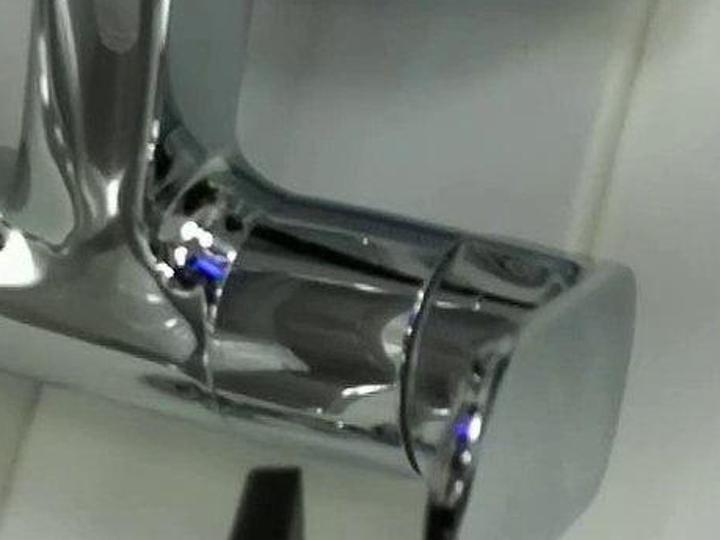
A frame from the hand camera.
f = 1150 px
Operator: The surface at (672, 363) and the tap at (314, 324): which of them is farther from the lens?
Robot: The surface at (672, 363) sits farther back.
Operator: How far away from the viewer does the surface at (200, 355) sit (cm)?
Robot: Somewhere near 24.4 cm.
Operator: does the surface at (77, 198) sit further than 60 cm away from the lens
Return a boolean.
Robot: false
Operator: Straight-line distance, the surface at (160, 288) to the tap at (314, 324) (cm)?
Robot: The distance is about 3.5 cm.
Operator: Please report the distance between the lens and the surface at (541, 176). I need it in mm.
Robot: Roughly 304 mm from the viewpoint.
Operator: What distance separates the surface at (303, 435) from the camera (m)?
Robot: Roughly 0.240 m.
